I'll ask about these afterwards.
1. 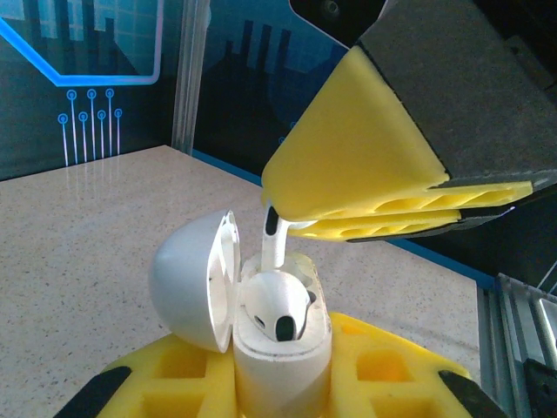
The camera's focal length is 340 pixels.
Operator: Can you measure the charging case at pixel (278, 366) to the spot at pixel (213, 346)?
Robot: about 1.3 centimeters
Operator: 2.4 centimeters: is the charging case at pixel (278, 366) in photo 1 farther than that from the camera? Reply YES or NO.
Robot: YES
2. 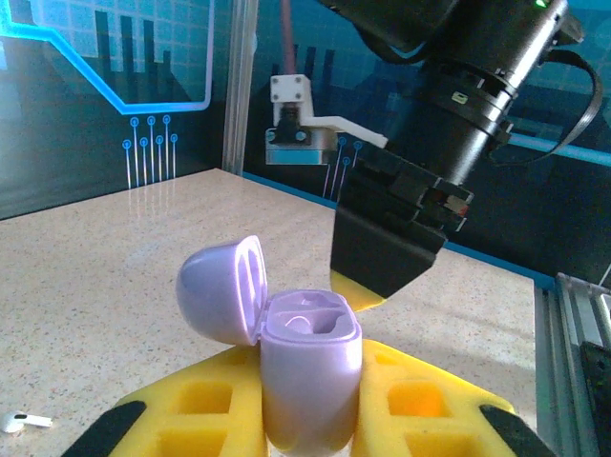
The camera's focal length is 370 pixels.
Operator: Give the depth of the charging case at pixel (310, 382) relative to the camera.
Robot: about 6.5 centimeters
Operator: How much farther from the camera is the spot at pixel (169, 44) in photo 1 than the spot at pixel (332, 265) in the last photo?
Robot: 49.7 centimeters
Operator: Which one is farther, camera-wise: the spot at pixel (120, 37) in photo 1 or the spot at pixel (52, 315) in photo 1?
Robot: the spot at pixel (120, 37) in photo 1
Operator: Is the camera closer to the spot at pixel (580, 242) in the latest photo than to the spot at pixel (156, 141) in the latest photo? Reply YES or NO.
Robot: YES
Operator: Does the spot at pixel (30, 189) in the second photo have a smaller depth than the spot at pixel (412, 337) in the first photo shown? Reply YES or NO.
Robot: NO
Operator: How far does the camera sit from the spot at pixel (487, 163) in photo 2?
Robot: about 65.8 centimeters
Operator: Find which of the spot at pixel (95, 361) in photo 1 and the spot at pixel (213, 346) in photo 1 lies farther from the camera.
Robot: the spot at pixel (95, 361) in photo 1
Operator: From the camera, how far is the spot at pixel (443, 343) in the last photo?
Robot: about 43.4 centimeters
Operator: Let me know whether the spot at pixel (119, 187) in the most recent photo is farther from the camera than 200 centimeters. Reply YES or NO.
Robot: NO
